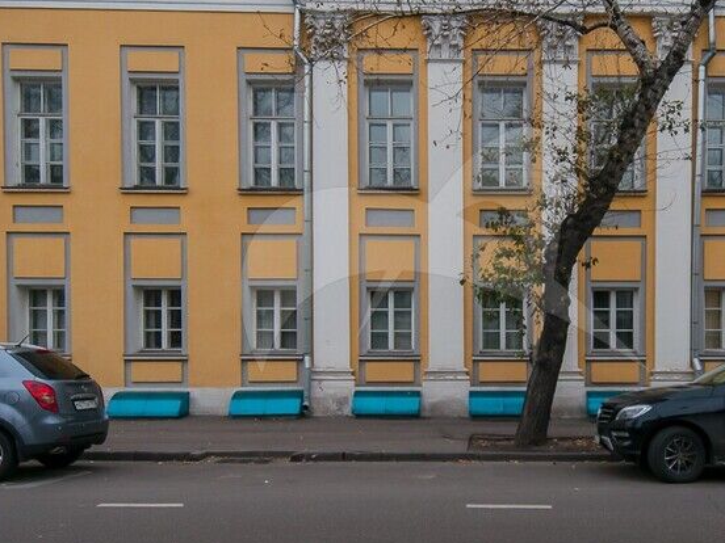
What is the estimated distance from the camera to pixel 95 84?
16.5 metres

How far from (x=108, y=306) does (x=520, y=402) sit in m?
7.61

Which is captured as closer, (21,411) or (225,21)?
(21,411)

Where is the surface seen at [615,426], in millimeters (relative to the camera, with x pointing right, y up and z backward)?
(3072, -1890, -10600)

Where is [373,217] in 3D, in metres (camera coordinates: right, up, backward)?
(0.22, 0.99, -16.15)

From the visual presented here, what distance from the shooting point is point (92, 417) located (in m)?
11.5

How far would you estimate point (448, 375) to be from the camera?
15.9 meters

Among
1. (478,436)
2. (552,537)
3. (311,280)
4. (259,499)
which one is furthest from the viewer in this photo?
(311,280)

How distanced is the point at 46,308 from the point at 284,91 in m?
5.90

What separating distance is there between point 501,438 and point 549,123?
16.7ft

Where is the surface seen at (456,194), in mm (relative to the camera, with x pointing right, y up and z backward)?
(1706, 1386, -15932)

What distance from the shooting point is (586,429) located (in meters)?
14.3

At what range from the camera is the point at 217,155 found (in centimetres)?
1641

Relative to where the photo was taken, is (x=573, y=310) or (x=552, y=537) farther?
(x=573, y=310)

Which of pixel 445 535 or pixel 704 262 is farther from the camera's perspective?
pixel 704 262

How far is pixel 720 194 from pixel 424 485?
8667mm

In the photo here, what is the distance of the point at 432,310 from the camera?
52.4 feet

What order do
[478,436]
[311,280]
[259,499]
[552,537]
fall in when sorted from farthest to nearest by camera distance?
[311,280], [478,436], [259,499], [552,537]

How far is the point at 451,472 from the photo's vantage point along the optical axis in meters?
11.3

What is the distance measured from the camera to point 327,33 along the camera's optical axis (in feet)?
42.9

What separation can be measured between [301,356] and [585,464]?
6.15m

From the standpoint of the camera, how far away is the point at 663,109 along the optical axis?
1327cm

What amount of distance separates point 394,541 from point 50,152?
1200cm
